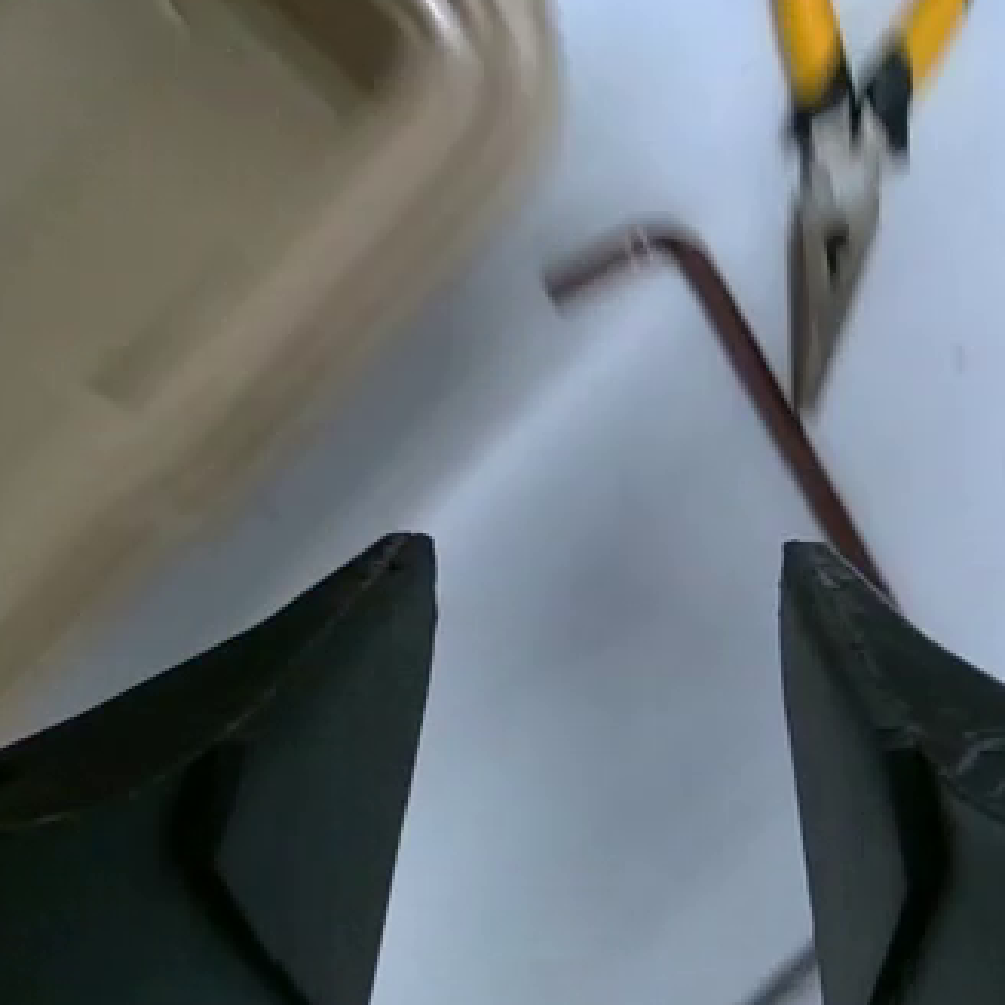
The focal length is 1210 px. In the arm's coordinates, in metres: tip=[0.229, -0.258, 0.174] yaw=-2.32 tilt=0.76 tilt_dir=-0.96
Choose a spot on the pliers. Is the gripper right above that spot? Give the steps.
Pliers: pixel (847, 127)
Where the gripper would land: (503, 402)
Error right in the image ~ 0.087 m
Error up in the image ~ 0.070 m
Image right, in the arm's axes = (cos(yaw), sin(yaw)) = (cos(-2.32), sin(-2.32)) = (-0.681, -0.732)
Image up, in the arm's axes = (-sin(yaw), cos(yaw)) = (0.732, -0.681)
Move = error right * image right + error up * image up = 0.087 * (-0.681, -0.732) + 0.070 * (0.732, -0.681) = (-0.008, -0.111) m
New position = tip + move = (0.229, -0.258) + (-0.008, -0.111) = (0.221, -0.369) m
Distance to move = sqrt((-0.008)**2 + (-0.111)**2) = 0.111 m
Lined up (within 0.02 m)? 0.111 >= 0.02, so no
